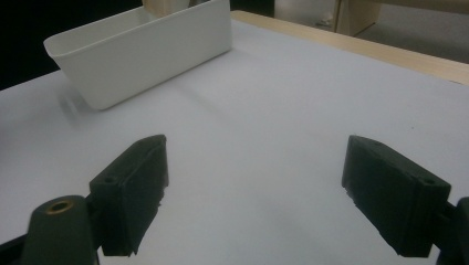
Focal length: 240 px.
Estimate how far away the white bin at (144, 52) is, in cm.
35.7
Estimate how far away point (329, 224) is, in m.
0.195
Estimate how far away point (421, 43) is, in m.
1.688
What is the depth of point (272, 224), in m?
0.202
